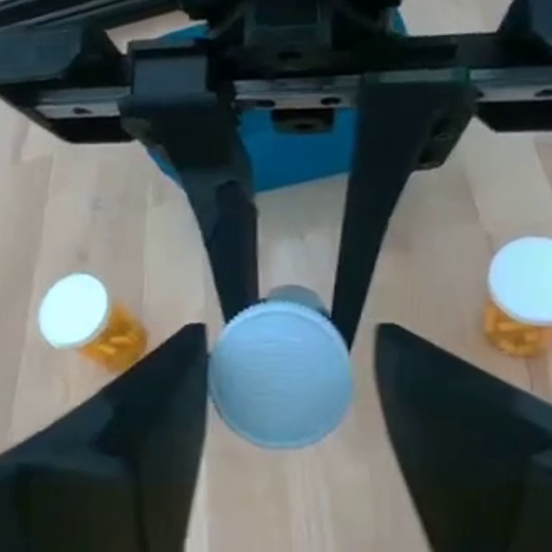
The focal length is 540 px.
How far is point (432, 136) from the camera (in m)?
0.157
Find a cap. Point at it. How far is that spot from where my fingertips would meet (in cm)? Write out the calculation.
Where the fingertips would meet: pixel (295, 351), depth ≈ 11.0 cm
Cap: pixel (280, 380), depth ≈ 10.4 cm
Forward = object depth − fingertip depth = 10.4 − 11.0 = -0.6 cm
Right of the fingertips ≈ -0.3 cm
Down from the fingertips ≈ 0.5 cm
Straight-line distance = √(forward² + right² + down²) = √((-0.6)² + (-0.3)² + 0.5²) = 0.8 cm
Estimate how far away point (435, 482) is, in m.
0.080
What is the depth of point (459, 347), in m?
0.315
